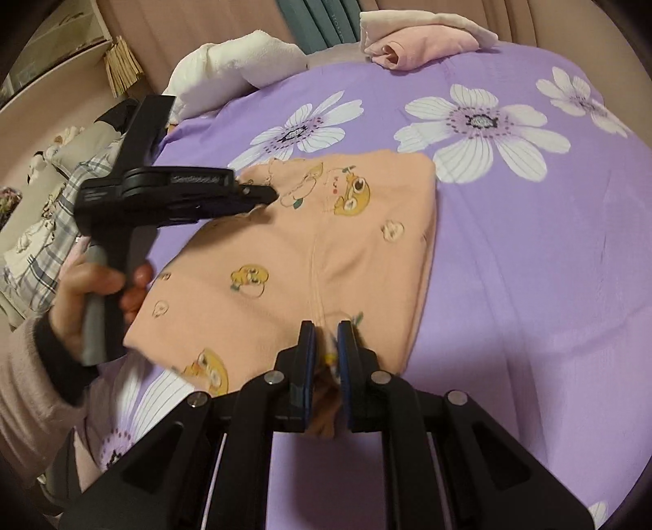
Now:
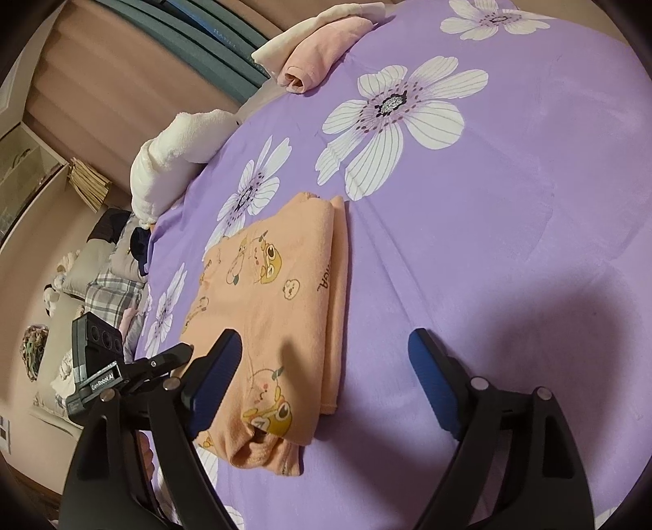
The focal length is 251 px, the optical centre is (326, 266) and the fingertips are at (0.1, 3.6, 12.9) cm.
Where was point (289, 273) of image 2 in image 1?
[389, 214]
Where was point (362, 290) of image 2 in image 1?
[449, 261]
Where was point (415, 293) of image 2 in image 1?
[499, 280]
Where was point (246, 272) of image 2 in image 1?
[316, 198]
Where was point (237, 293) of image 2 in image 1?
[298, 217]
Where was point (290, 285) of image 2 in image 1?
[392, 226]
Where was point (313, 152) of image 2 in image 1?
[392, 123]
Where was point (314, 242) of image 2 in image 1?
[424, 194]
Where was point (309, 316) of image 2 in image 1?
[408, 264]
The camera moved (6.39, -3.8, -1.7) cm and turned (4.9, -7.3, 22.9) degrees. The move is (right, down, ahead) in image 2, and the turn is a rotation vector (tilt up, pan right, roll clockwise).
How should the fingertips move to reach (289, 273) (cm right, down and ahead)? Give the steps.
Same point in image 1: (389, 214)
Lens distortion: small
Corrected for the turn = (389, 214) rotated by (-4.9, 7.3, -22.9) degrees = (400, 207)
Parallax in x = 400 - 289 = 111 px
Pixels from centre = 400 - 326 = 74 px
Depth = (focal length * move right - pixels from centre * move ahead) / parallax = (251 * 6.39 - 74 * (-1.7)) / 111 = (1603.89 - (-125.8)) / 111 = 1729.69 / 111 = 15.6 cm
Right of the camera = (x - centre x) * depth / focal length = (289 - 326) * 15.6 / 251 = -2.3 cm
Down from the camera = (y - centre y) * depth / focal length = (273 - 266) * 15.6 / 251 = 0.4 cm
Offset = (right, down, depth) - fingertips = (-2.3, 0.4, 15.6) - (0.1, 3.6, 12.9) = (-2.4, -3.2, 2.7) cm
Between the fingers? no
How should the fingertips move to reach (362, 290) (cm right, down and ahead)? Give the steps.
Same point in image 1: (449, 261)
Lens distortion: too large to triangulate
Depth ~ 14.7 cm
Right of the camera = (x - centre x) * depth / focal length = (362 - 326) * 14.7 / 251 = 2.1 cm
Down from the camera = (y - centre y) * depth / focal length = (290 - 266) * 14.7 / 251 = 1.4 cm
Offset = (right, down, depth) - fingertips = (2.1, 1.4, 14.7) - (0.1, 3.6, 12.9) = (2.0, -2.2, 1.8) cm
Between the fingers? no
